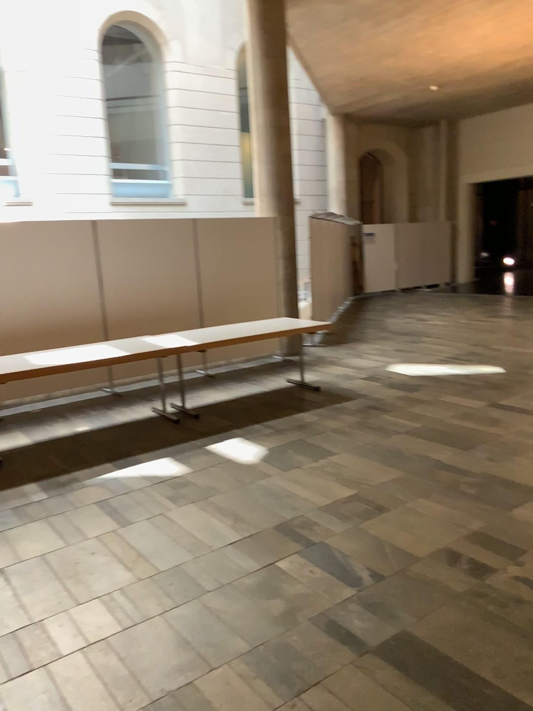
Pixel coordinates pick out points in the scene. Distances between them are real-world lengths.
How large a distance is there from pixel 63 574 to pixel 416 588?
1705 mm

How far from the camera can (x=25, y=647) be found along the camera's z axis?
7.89 ft

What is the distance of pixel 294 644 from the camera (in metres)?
2.33

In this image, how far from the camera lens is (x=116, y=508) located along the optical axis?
12.1ft

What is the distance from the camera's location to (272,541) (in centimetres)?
315

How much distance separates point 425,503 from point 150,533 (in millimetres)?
1602

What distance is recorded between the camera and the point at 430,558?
9.45ft

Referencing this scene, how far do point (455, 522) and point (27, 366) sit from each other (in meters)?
3.33

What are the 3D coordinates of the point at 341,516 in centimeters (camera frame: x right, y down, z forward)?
(43, 96, 337)

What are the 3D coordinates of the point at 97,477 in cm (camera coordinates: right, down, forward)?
(-120, 92, 420)

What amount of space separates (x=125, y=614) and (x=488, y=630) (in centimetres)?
152

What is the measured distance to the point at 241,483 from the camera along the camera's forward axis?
3947mm

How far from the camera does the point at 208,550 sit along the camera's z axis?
10.2ft

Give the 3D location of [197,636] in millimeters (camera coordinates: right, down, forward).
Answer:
(-279, 1180, 2416)

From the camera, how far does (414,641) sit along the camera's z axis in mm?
2303

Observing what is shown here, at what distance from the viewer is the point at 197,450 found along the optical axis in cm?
468
